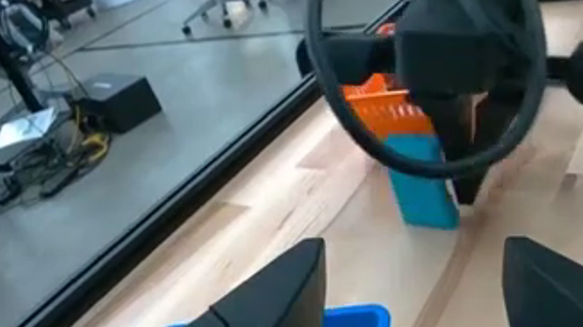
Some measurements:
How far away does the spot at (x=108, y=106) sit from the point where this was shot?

The spot at (x=108, y=106) sits about 321cm away.

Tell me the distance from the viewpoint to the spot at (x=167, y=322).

The depth is 38cm.

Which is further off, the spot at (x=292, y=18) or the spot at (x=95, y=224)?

It's the spot at (x=292, y=18).

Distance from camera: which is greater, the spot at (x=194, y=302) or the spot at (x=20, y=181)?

The spot at (x=20, y=181), I'd say.

